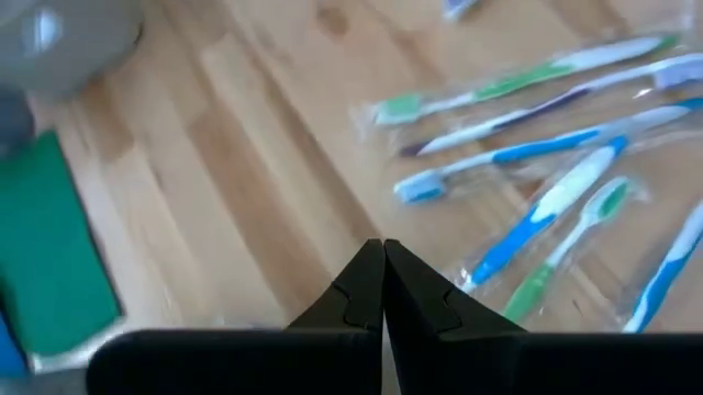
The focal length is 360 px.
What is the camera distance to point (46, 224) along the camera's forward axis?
0.31 meters

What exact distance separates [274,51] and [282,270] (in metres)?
0.18

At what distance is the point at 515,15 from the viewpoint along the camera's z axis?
0.822ft

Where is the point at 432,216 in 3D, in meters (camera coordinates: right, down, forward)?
(0.052, 0.011, 0.238)

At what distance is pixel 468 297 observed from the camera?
7.1 centimetres

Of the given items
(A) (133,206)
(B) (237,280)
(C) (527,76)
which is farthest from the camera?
(A) (133,206)

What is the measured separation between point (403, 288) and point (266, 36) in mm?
285

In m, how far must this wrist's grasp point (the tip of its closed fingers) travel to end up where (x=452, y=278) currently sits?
0.13

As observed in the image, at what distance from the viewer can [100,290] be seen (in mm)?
288

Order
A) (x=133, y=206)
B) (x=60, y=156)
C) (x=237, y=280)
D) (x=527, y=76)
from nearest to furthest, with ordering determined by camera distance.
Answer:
(x=527, y=76)
(x=237, y=280)
(x=133, y=206)
(x=60, y=156)

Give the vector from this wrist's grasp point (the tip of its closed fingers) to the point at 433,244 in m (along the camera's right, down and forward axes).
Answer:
(0.042, 0.010, 0.125)

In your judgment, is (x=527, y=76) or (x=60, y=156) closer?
(x=527, y=76)

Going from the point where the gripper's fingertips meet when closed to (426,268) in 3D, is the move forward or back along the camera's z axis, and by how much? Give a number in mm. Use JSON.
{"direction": "back", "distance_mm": 23}

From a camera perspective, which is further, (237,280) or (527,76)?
(237,280)

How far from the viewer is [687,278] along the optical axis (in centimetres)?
19.8

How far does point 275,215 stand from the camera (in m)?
0.27

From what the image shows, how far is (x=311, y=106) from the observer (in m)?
0.28

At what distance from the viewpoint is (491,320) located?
2.45 inches

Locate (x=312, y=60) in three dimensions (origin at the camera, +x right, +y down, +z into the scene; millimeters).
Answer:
(-33, -112, 283)

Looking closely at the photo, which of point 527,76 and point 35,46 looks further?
point 35,46

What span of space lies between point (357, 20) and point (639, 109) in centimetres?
20.5

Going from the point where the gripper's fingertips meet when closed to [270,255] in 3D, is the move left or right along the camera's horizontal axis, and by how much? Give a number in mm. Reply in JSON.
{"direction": "left", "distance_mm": 71}

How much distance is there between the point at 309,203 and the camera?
0.858 feet

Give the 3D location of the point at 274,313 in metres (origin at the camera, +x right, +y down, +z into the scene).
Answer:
(-0.057, 0.080, 0.253)

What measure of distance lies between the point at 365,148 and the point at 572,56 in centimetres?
15.1

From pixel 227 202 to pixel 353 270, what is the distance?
8.56 inches

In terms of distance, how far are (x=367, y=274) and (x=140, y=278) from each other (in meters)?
0.27
